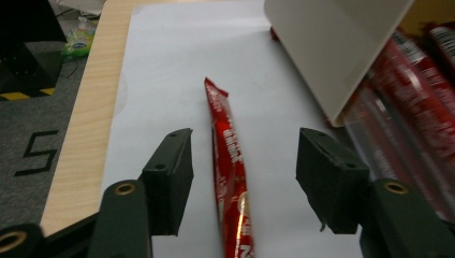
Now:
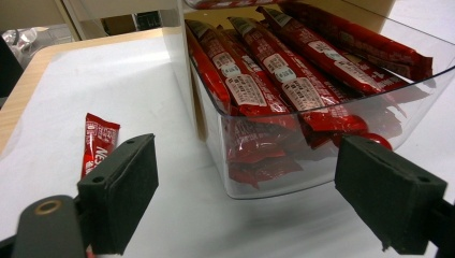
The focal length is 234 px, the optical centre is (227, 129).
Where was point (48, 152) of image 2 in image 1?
[161, 112]
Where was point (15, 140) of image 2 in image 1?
[124, 95]
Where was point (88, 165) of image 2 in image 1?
[227, 133]
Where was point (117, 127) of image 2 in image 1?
[226, 95]
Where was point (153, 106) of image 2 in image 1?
[257, 78]
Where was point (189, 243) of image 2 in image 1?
hidden
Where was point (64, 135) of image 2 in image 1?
[173, 97]
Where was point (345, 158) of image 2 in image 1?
on the gripper
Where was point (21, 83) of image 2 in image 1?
[100, 34]
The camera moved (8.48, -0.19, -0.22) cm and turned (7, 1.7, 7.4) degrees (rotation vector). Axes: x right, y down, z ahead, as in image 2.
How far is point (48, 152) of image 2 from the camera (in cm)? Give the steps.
Match in image 1: (161, 112)
Lens distortion: small
Corrected for the turn = (161, 112) rotated by (-7, -1.7, -7.4) degrees = (154, 150)
Parallax in x = 154 - 48 = 106 px
Pixels from centre = 154 - 227 = -73 px
Depth = (focal length × move right - pixels from centre × move ahead) / parallax = (234 × 8.48 - (-73) × (-0.22)) / 106 = (1984.32 - 16.06) / 106 = 1968.26 / 106 = 18.6 cm
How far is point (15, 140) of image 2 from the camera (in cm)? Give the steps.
Match in image 1: (124, 95)
Lens distortion: small
Corrected for the turn = (124, 95) rotated by (-7, -1.7, -7.4) degrees = (115, 138)
Parallax in x = 115 - 15 = 100 px
Pixels from centre = 115 - 227 = -112 px
Depth = (focal length × move right - pixels from centre × move ahead) / parallax = (234 × 8.48 - (-112) × (-0.22)) / 100 = (1984.32 - 24.64) / 100 = 1959.68 / 100 = 19.6 cm
